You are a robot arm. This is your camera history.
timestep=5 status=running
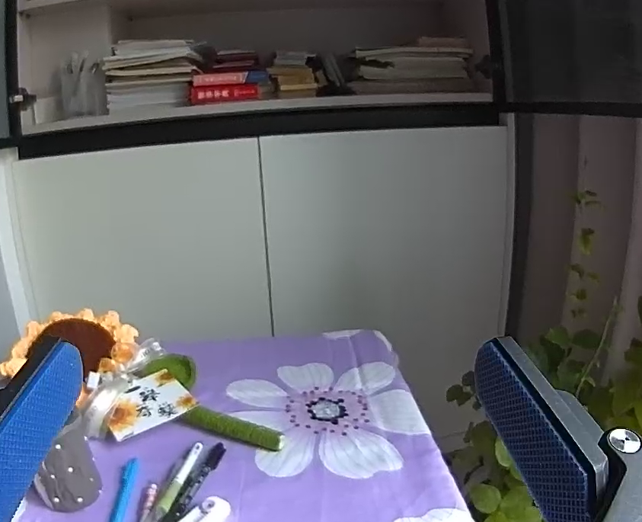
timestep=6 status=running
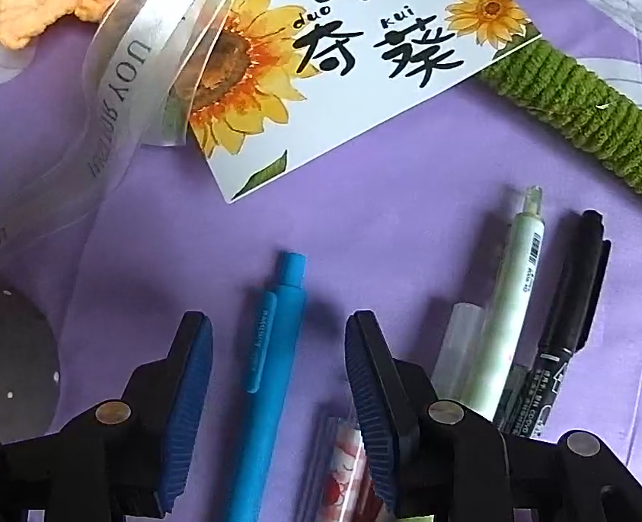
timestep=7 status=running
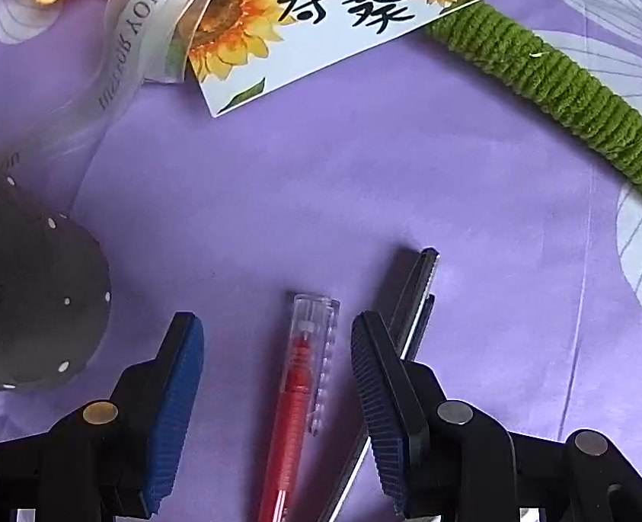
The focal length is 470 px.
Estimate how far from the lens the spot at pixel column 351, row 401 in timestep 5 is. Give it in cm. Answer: 57.2
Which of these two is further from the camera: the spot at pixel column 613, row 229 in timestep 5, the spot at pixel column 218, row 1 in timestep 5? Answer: spot at pixel column 218, row 1 in timestep 5
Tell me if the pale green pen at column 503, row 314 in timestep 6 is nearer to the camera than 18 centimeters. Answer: yes
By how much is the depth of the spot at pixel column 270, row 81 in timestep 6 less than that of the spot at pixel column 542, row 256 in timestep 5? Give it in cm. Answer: 81.8
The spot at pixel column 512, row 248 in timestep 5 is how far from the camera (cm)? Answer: 99.0
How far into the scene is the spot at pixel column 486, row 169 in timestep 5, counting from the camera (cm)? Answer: 92.6
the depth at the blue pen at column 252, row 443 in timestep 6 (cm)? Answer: 12.4
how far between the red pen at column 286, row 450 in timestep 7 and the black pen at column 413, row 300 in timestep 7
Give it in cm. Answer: 5.8
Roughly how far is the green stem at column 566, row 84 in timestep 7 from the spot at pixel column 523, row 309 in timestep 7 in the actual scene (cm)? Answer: 7.8
